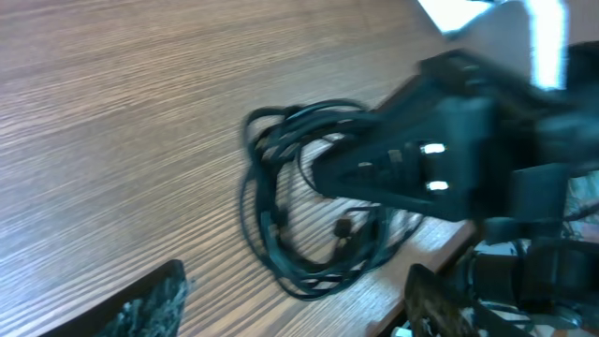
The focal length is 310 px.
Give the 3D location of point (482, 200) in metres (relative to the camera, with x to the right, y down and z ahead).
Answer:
(0.085, 0.015, 0.140)

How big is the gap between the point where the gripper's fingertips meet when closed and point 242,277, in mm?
230

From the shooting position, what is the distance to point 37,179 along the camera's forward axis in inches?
9.73

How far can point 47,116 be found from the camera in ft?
0.846

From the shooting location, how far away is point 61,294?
0.787 ft

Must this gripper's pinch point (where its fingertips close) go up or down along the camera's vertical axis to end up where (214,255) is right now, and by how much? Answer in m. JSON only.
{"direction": "down", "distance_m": 0.050}

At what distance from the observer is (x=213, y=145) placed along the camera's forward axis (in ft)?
1.040

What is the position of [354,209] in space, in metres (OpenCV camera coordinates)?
(0.068, 0.050, 0.380)

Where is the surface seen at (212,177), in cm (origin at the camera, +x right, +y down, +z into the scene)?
(-8.9, 0.8, 31.0)

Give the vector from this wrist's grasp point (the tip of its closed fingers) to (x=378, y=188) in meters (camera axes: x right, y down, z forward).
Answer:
(0.041, -0.024, 0.061)

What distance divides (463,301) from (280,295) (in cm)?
27.6

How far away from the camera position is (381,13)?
473mm

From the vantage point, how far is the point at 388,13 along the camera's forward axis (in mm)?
480

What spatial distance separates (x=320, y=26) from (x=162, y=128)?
0.252 m

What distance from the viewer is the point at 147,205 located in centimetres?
27.9

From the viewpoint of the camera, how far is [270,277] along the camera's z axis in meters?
0.318

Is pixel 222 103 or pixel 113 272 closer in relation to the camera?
pixel 113 272

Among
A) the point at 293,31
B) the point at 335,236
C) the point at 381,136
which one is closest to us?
the point at 381,136

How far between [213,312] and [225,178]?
0.130 meters

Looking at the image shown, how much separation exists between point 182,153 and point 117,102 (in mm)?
74

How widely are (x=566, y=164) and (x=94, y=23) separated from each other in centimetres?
37.1

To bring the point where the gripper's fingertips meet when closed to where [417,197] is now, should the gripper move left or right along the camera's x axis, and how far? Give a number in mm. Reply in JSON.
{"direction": "right", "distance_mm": 60}

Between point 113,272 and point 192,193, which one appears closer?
point 113,272

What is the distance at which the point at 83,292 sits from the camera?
24.6 cm

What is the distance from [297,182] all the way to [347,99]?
0.460ft

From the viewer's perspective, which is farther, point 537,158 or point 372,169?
point 372,169

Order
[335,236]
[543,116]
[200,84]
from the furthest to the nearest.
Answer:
[335,236] > [200,84] > [543,116]
